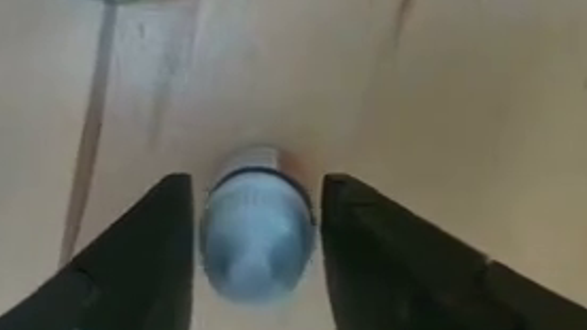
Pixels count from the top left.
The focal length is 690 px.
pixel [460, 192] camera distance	0.137m
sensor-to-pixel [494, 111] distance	0.134m
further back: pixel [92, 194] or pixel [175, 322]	pixel [92, 194]
